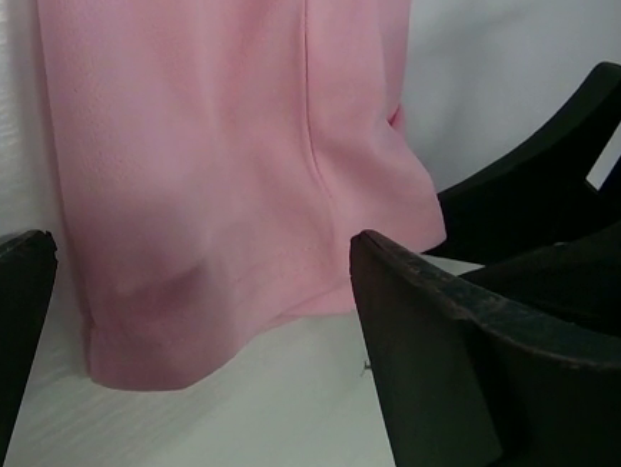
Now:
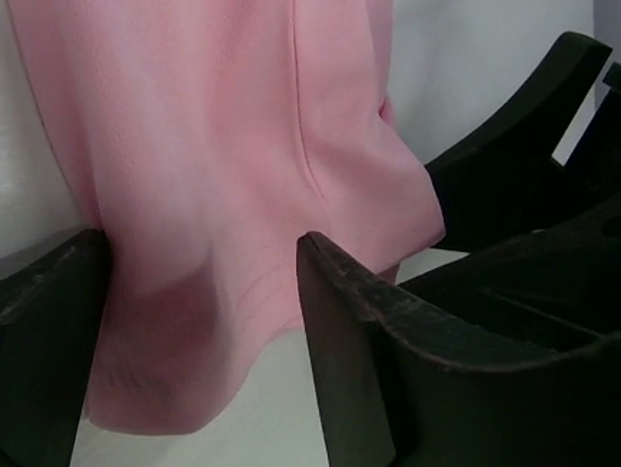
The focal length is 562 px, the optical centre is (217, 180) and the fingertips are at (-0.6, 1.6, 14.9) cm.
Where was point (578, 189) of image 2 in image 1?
[608, 210]
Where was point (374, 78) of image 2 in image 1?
[382, 83]
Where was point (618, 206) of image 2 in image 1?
out of view
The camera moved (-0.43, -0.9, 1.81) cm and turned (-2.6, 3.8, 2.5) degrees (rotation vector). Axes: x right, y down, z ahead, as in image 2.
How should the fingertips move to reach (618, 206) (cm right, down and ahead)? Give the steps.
In image 1: out of view, so can't triangulate
Estimated depth ~ 17.2 cm
Right of the camera ~ 12.5 cm
Down from the camera ~ 0.8 cm
From the fingertips = (right, down, depth) - fingertips = (12.5, 0.8, 17.2) - (-0.6, 1.6, 14.9) = (13.1, -0.8, 2.3) cm
Between the fingers? no
